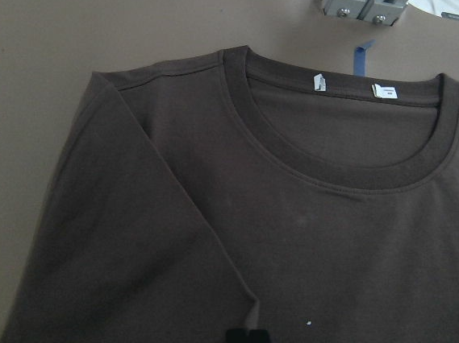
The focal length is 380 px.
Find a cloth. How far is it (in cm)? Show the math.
Location: (227, 196)
Edge pixels: (239, 47), (239, 327)
Apparent span = 327 - 47 = 280 px
Physical span ≈ 20.7 cm
Distance from the camera = focal length · physical span / apparent span = 380 · 20.7 / 280 = 28.1 cm
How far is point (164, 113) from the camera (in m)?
0.276
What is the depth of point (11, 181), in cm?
24.3
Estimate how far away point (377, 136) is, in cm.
29.1
